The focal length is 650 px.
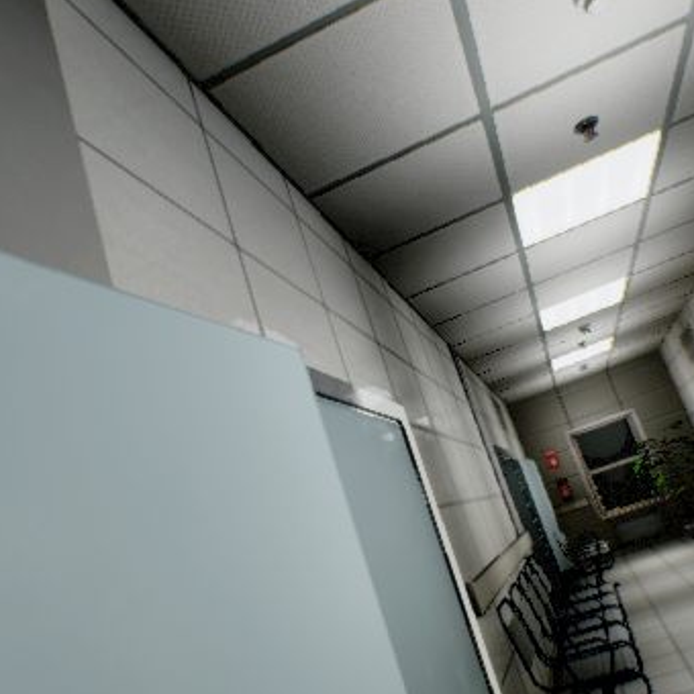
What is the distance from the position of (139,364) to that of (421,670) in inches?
67.2

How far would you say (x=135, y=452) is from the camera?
1.01 meters

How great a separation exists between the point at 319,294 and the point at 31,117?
171 centimetres

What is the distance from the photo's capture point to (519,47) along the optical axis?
281cm

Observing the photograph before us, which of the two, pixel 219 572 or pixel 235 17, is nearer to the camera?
pixel 219 572

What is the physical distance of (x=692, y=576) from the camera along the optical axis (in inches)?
297

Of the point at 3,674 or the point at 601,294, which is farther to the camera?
the point at 601,294

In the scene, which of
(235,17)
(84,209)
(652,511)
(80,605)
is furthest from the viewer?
(652,511)

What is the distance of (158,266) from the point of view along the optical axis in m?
1.68

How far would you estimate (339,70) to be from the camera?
2.64 meters

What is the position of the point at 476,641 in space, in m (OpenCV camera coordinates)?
(0.64, 1.45, 3.10)

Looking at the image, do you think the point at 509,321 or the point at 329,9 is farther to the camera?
the point at 509,321

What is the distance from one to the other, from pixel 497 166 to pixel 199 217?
222cm

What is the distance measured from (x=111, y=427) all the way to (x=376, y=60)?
83.6 inches

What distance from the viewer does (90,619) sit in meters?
0.82

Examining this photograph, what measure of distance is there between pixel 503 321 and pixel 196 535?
6064 mm

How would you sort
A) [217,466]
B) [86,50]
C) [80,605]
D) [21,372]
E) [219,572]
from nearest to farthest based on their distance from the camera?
[80,605] → [21,372] → [219,572] → [217,466] → [86,50]

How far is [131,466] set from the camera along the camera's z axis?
992mm

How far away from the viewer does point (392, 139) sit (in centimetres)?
318

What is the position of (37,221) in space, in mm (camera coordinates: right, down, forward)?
(-562, -227, 1250)

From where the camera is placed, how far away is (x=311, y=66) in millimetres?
2572

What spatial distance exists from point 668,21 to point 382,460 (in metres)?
2.36

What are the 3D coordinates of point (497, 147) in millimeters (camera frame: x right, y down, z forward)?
(824, -1071, 3548)
